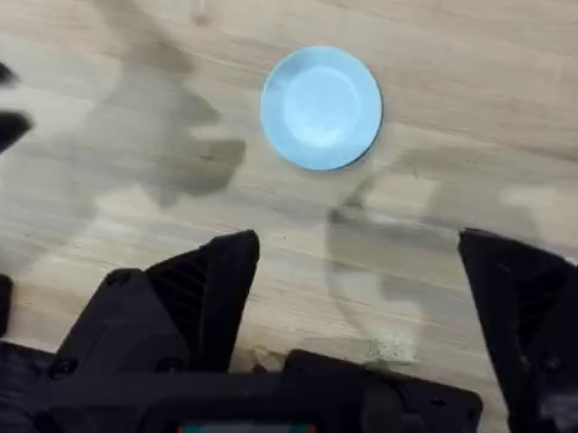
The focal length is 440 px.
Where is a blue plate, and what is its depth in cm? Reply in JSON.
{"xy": [322, 101], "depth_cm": 41.5}
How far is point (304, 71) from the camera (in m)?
0.412
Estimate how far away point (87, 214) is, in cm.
44.6
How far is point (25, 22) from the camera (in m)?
0.429
